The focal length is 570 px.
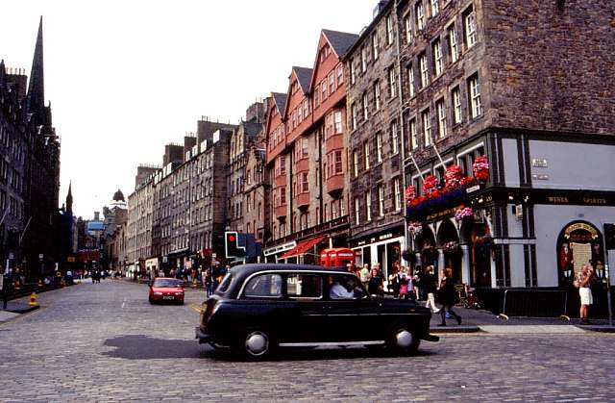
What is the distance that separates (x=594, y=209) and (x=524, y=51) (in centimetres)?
714

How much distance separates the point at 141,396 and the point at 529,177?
19.5m

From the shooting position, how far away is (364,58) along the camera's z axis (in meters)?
37.0

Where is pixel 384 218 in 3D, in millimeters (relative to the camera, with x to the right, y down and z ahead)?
(4427, 990, 32812)

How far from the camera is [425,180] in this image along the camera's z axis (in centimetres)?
2758

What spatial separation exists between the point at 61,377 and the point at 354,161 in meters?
31.0

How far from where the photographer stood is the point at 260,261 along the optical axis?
56.6 metres

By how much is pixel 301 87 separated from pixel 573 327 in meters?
36.1

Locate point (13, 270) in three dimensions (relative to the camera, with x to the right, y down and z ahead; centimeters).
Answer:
(-2426, 572, 4738)

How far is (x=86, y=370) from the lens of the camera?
9109 mm

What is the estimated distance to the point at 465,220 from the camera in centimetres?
2409

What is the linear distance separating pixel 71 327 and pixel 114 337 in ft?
10.4

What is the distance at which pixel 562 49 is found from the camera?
2469 cm

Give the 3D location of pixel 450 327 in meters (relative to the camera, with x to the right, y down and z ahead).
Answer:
(3.93, 3.47, 15.79)

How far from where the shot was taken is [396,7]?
31828 mm

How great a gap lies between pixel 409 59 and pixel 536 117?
368 inches

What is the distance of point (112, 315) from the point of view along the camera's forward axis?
66.4 feet

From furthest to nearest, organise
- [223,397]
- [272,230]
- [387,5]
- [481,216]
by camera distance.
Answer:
[272,230], [387,5], [481,216], [223,397]

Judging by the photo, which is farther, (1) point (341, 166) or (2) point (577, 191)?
(1) point (341, 166)

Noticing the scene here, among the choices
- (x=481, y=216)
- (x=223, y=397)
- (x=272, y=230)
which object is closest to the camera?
(x=223, y=397)

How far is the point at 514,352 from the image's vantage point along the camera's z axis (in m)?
11.3

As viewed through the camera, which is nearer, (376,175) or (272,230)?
(376,175)

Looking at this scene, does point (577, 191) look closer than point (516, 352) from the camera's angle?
No
